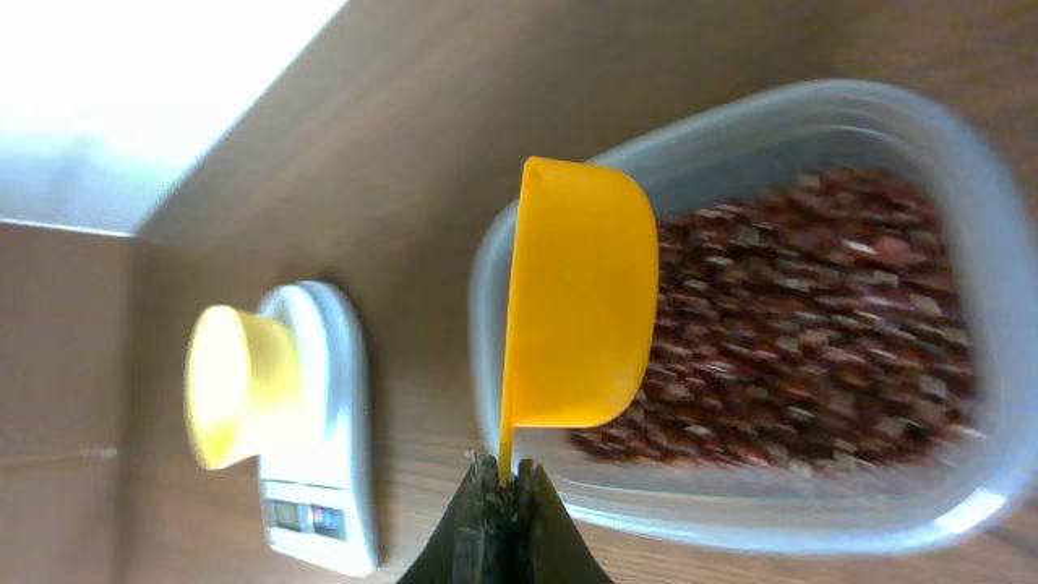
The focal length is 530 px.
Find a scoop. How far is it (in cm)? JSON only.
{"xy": [586, 252], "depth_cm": 10.9}
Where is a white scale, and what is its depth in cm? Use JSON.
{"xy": [315, 479], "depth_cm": 40.1}
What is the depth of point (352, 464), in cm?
37.0
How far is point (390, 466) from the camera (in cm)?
37.3
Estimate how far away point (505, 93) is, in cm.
32.3
